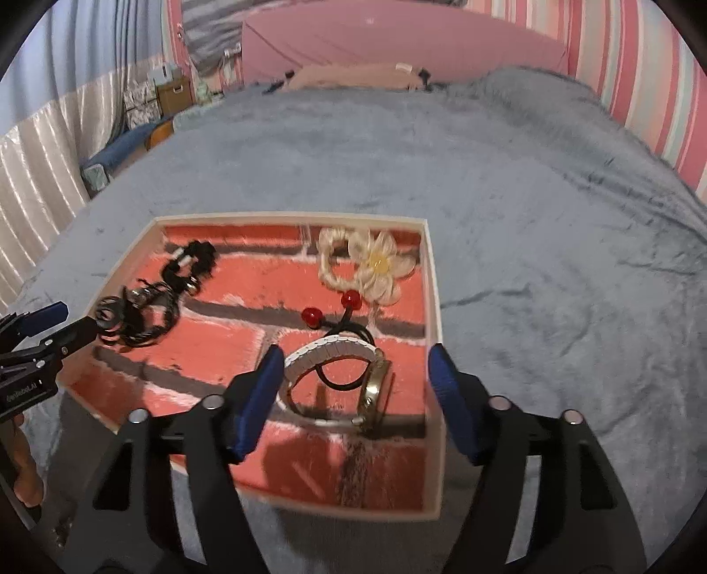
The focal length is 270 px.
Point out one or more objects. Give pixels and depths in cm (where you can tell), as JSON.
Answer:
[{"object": "red-bead hair tie", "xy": [351, 300]}, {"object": "white-strap watch", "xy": [340, 375], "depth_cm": 18.4}, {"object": "cream flower scrunchie", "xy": [371, 265], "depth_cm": 22.9}, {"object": "black scrunchie", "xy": [190, 261], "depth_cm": 26.7}]

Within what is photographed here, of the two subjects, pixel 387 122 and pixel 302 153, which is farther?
pixel 387 122

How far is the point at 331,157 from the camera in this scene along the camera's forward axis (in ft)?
1.41

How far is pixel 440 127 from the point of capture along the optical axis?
22.30 inches

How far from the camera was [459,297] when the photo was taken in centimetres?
23.0

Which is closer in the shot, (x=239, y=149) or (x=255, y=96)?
(x=239, y=149)

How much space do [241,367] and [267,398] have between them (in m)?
0.12

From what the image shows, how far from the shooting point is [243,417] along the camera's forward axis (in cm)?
6.8

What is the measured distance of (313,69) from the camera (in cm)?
114.8

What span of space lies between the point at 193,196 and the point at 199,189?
23 millimetres

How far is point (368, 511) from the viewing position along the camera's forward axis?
10.9 centimetres

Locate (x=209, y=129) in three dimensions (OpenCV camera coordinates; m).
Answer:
(-0.434, -0.456, 0.647)

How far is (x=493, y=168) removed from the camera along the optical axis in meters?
0.42

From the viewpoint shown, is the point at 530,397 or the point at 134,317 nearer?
the point at 530,397

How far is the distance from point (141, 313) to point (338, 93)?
1.02 metres

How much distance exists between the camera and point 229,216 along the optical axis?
27.2cm

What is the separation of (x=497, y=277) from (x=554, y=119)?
28.43 inches

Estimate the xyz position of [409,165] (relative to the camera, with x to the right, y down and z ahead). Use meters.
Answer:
(0.090, -0.185, 0.406)
